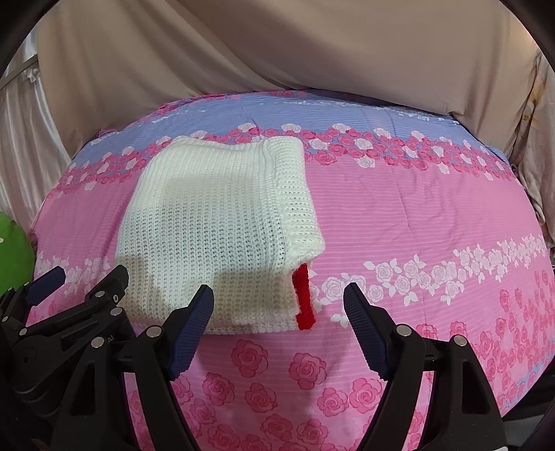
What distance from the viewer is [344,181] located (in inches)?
12.07

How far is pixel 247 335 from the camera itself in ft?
0.647

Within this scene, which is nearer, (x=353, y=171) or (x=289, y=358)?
(x=289, y=358)

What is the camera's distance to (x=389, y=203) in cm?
28.1

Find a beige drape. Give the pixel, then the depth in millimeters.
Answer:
[312, 52], 350 millimeters

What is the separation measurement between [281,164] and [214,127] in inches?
10.84

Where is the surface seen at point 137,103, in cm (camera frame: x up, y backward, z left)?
(41.7, -48.5, 45.4)

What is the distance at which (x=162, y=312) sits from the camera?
167 millimetres

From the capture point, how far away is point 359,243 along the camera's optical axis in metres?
0.250

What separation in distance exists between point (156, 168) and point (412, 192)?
1.214 ft

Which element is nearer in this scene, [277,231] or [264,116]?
[277,231]

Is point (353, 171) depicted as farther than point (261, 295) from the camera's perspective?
Yes

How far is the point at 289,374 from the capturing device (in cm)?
17.5

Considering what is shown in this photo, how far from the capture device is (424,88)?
36.2cm

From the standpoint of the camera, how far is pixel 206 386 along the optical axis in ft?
0.546

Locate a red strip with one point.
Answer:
(303, 298)

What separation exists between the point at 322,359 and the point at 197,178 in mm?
227

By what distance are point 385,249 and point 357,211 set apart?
2.55 inches

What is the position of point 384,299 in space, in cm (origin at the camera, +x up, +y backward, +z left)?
(-7.3, -21.0, -11.7)
